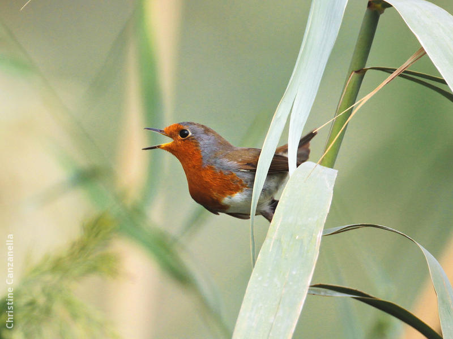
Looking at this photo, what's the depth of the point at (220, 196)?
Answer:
68.9 cm
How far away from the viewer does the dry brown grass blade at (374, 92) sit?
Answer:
48.4 cm
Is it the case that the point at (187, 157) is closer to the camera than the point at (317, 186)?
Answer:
no
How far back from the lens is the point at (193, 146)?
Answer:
71.1 cm
